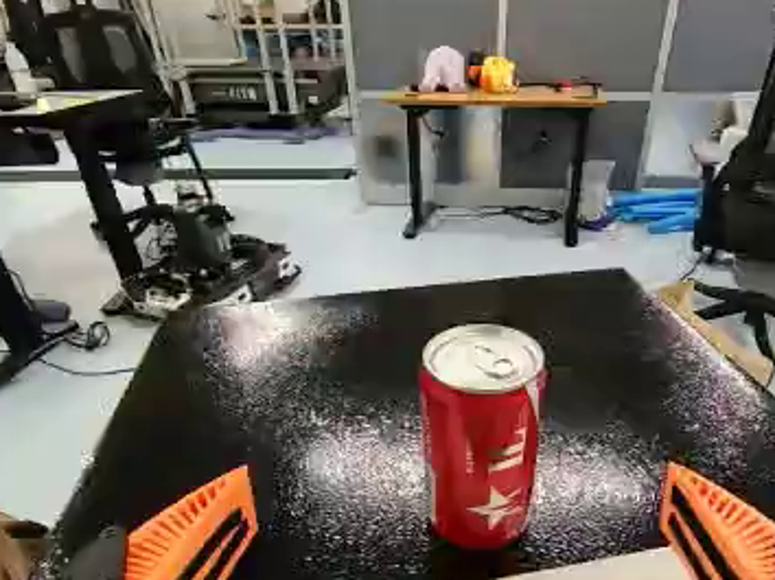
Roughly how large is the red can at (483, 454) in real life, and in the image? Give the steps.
Real size ~ 11.2 cm
Endpoints: (483, 325), (483, 548)
Size in the image = 548 - 325 = 223 px
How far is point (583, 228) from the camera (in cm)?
298.8
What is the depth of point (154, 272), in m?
2.15
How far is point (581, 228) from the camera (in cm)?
299.1
